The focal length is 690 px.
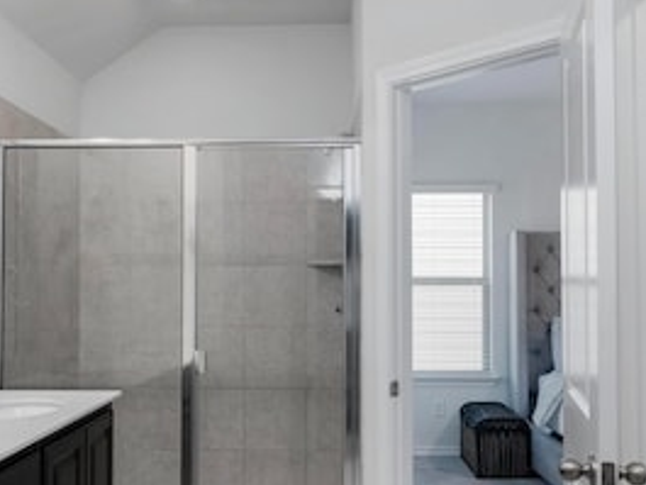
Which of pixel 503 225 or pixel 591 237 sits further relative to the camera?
pixel 503 225

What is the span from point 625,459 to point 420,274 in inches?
145

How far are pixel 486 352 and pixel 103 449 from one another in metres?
3.43

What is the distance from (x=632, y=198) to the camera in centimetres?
161

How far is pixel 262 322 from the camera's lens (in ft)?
10.9

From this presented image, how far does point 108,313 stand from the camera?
324 centimetres

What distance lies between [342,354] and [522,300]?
7.36ft

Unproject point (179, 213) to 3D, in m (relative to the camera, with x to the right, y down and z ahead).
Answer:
(-0.68, -0.13, 3.26)

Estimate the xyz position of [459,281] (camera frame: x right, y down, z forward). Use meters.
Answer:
(1.03, 0.31, 5.28)

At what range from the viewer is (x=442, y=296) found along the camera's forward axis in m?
5.28

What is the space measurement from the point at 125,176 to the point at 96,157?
0.51ft

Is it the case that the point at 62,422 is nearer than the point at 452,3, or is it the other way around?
the point at 62,422

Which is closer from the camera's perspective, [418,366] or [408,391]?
[408,391]

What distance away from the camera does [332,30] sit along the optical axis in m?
3.91

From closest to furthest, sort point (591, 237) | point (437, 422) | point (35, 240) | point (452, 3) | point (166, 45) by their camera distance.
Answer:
point (591, 237)
point (452, 3)
point (35, 240)
point (166, 45)
point (437, 422)

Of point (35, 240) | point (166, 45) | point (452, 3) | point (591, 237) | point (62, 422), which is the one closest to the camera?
point (591, 237)

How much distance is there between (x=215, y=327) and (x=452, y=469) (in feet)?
7.62

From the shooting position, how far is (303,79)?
3915mm

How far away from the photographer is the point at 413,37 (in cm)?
258

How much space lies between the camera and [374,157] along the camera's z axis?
2667 mm

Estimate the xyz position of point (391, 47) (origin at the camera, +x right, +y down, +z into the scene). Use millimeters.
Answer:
(254, -730, 2645)

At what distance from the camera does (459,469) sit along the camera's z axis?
15.5 ft

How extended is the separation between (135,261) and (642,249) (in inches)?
91.4
